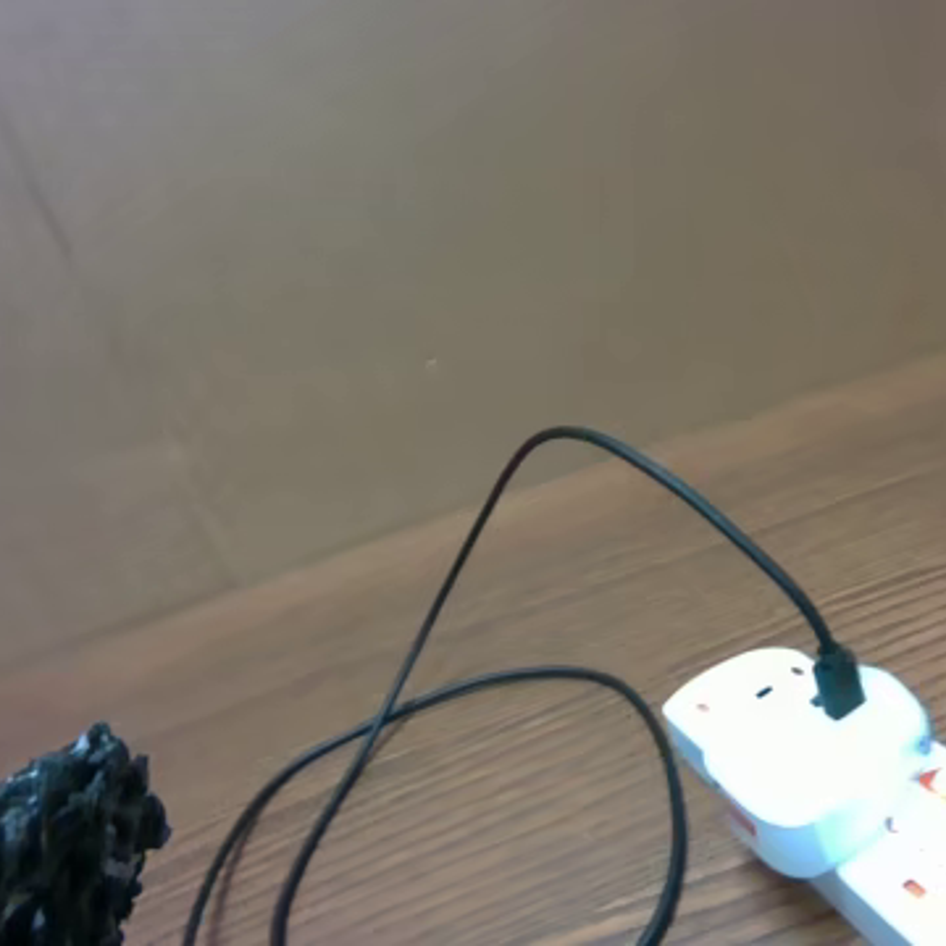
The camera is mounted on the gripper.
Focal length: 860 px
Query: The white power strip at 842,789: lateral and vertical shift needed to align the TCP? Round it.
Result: 8 centimetres to the right, then 12 centimetres down.
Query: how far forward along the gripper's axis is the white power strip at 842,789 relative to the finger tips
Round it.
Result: 12 centimetres.
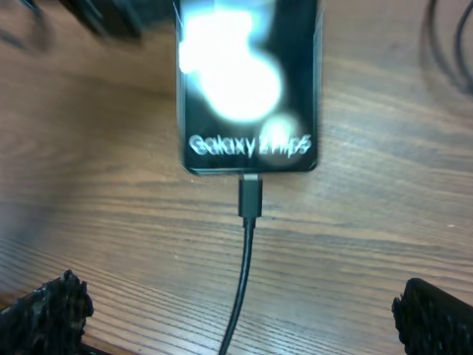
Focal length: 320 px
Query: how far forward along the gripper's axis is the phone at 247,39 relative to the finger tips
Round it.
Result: 10 centimetres.
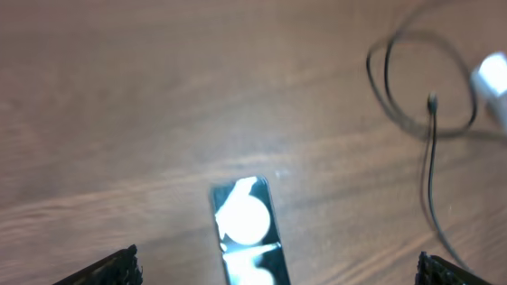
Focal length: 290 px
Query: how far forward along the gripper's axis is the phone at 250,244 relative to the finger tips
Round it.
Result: 20 centimetres.
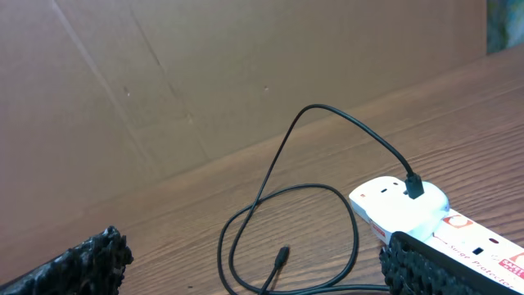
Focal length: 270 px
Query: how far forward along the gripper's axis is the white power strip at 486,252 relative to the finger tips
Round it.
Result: 9 centimetres.
